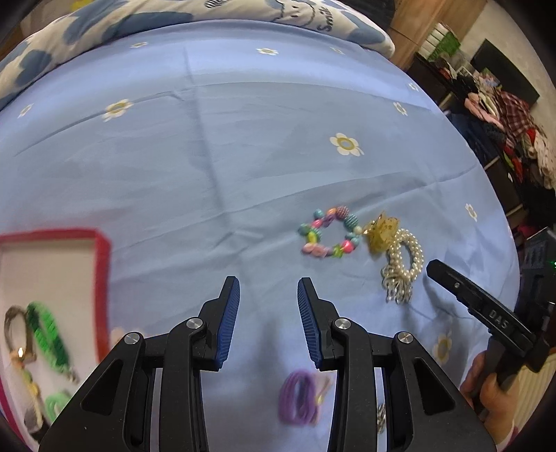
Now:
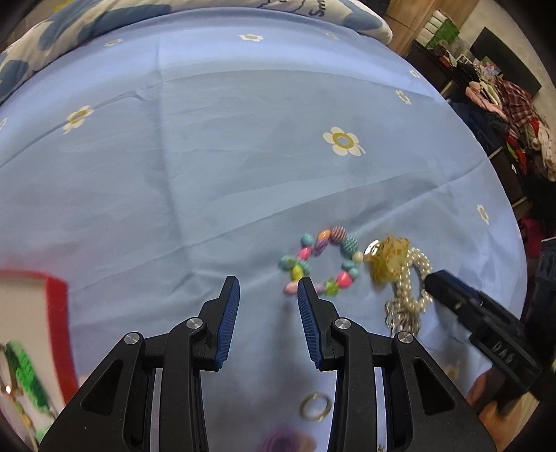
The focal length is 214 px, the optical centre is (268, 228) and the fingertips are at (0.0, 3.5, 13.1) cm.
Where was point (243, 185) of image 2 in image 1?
[270, 171]
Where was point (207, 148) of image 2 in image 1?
[240, 142]
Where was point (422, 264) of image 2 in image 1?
[411, 242]
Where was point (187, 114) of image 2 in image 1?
[221, 115]
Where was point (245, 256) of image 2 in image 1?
[273, 222]
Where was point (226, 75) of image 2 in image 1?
[249, 85]
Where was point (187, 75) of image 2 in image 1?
[217, 82]
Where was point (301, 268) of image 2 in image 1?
[314, 233]
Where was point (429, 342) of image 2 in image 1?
[423, 310]
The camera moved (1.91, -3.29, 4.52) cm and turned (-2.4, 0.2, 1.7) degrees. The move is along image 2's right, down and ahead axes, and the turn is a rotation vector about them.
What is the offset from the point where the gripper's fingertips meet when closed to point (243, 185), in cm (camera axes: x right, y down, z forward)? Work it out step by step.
In image 1: (270, 171)
Lens distortion: small
With the camera's turn undone = (270, 171) rotated by (2.4, -0.2, -1.7) degrees = (267, 161)
Parallax in x = 267 - 243 = 24 px
Pixels from centre = 267 - 268 = -1 px
Depth = (focal length × move right - pixels from centre × move ahead) / parallax = (214 × 1.91 - (-1) × 4.52) / 24 = (408.74 - (-4.52)) / 24 = 413.26 / 24 = 17.2 cm
Right of the camera = (x - centre x) × depth / focal length = (243 - 268) × 17.2 / 214 = -2.0 cm
Down from the camera = (y - centre y) × depth / focal length = (185 - 228) × 17.2 / 214 = -3.5 cm
Offset = (right, down, depth) - fingertips = (-2.0, -3.5, 17.2) - (0.0, 3.5, 13.1) = (-2.0, -7.0, 4.1) cm
Would the fingertips close on that exact spot? no
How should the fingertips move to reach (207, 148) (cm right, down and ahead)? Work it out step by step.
In image 1: (240, 142)
Lens distortion: too large to triangulate
Estimated depth ≈ 17.5 cm
Right of the camera ≈ -5.4 cm
Down from the camera ≈ -7.1 cm
Offset = (right, down, depth) - fingertips = (-5.4, -7.1, 17.5) - (0.0, 3.5, 13.1) = (-5.4, -10.6, 4.4) cm
Would the fingertips close on that exact spot? no
